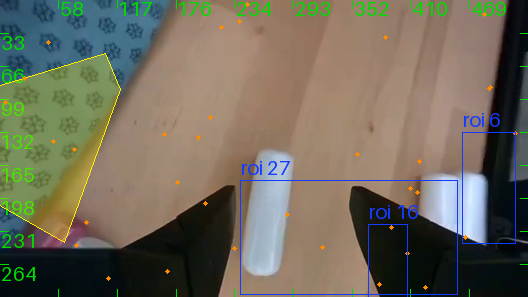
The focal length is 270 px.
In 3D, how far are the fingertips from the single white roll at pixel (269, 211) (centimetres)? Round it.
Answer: 8 centimeters.
